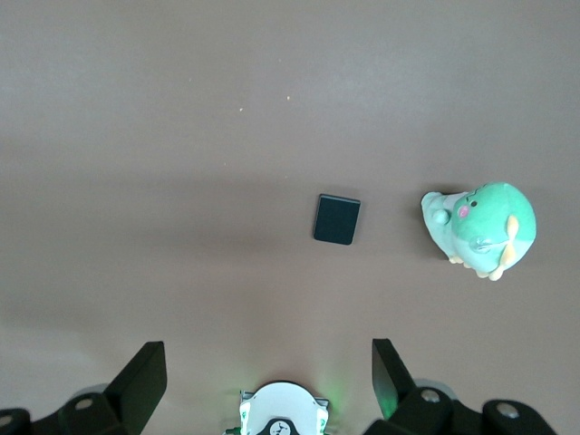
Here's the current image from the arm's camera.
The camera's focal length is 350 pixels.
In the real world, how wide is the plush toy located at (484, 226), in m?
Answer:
Approximately 0.156 m.
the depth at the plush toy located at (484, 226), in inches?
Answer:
Approximately 17.8 in.
